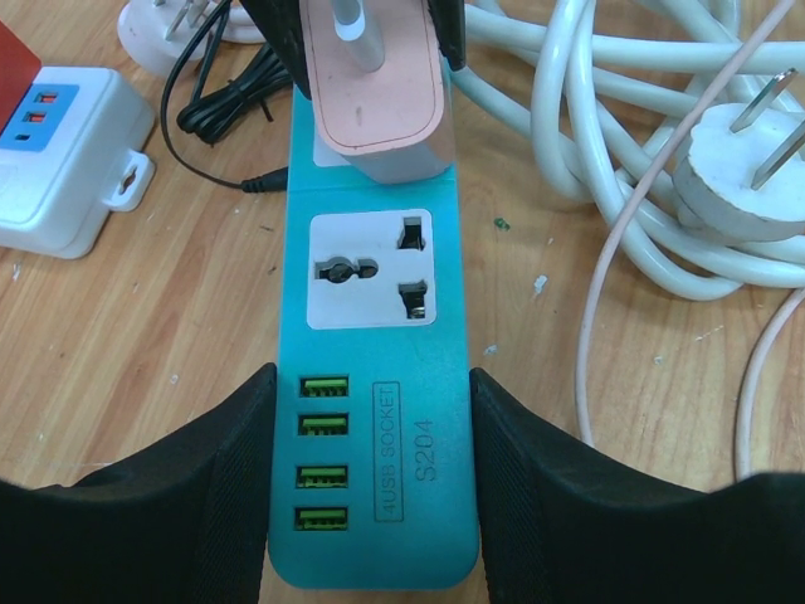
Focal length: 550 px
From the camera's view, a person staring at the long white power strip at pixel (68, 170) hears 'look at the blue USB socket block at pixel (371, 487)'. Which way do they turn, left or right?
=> right
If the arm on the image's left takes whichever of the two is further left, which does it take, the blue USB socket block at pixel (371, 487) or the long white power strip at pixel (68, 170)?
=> the long white power strip
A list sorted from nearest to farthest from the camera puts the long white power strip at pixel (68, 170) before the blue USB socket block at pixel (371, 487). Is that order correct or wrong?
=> wrong
